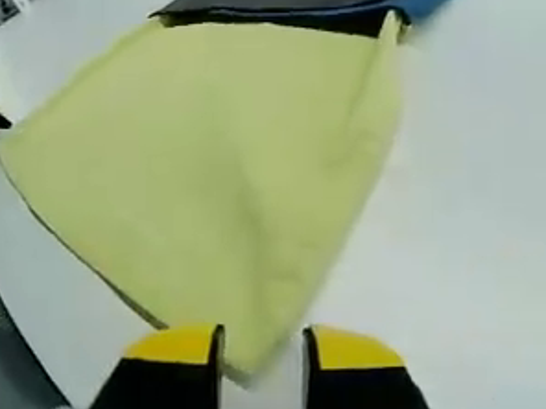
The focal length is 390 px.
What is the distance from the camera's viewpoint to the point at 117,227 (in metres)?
0.192

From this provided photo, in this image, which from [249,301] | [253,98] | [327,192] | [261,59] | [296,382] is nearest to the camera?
[296,382]

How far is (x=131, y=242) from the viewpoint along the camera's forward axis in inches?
7.20

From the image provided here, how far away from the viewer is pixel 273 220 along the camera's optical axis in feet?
0.544

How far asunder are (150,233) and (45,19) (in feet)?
2.975

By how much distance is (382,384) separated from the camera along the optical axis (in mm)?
81

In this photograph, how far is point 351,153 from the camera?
17.8cm

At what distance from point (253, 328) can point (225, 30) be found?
27.6cm

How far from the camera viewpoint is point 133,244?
0.597 feet

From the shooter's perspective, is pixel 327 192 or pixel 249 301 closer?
pixel 249 301

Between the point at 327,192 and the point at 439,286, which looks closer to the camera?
the point at 439,286

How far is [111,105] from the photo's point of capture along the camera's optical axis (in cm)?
29.0

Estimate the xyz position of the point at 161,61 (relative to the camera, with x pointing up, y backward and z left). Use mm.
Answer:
(125, -318, 99)

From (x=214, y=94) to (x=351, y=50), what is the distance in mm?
97

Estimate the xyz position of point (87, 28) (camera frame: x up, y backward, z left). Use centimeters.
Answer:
(27.5, -52.5, 30.0)

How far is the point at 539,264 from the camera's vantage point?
11.9cm

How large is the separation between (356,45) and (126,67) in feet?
0.725

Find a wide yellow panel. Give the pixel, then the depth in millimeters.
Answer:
[214,153], 207 millimeters
